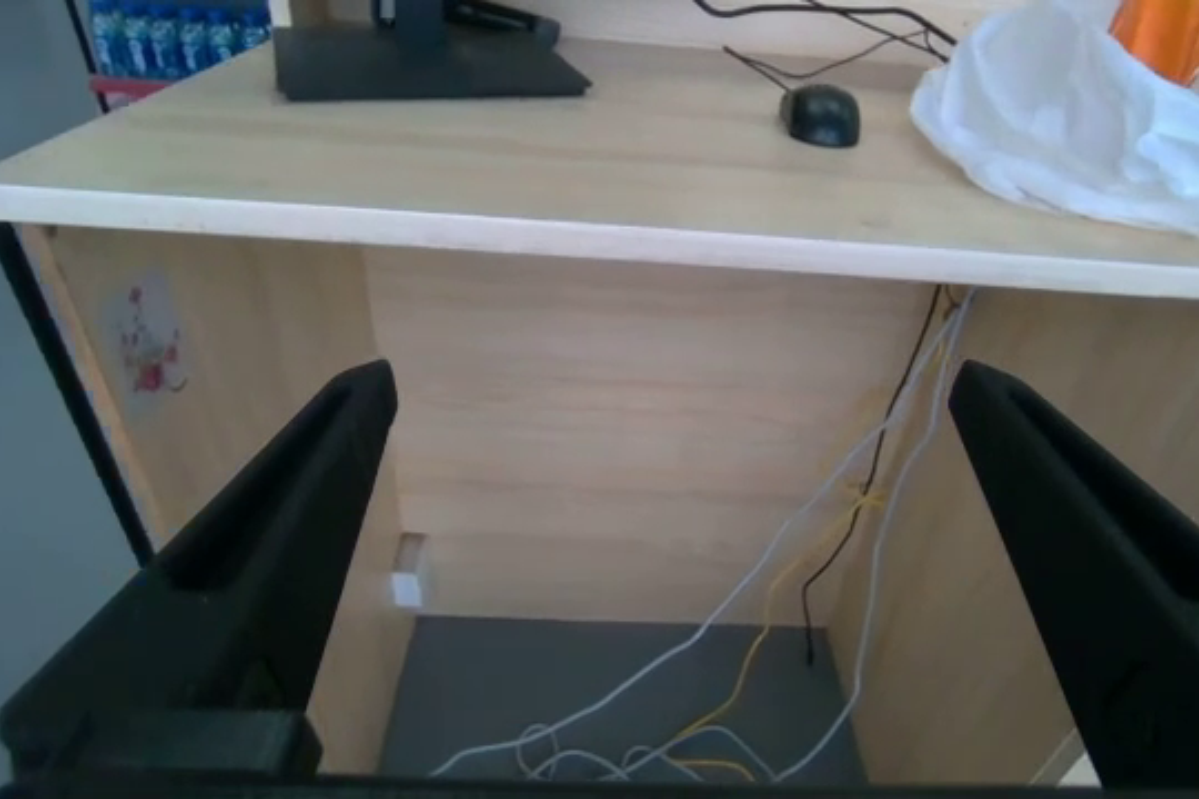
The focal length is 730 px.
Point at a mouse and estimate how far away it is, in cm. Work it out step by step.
Pixel: (815, 107)
Endpoints: (782, 116), (858, 116)
Span in the image = 858 - 782 = 76 px
Physical span ≈ 5.2 cm
Distance from the camera = focal length * physical span / span in the image = 730 * 5.2 / 76 = 49.9 cm
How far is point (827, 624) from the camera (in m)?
1.270
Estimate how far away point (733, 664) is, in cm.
122.1
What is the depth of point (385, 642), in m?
1.077
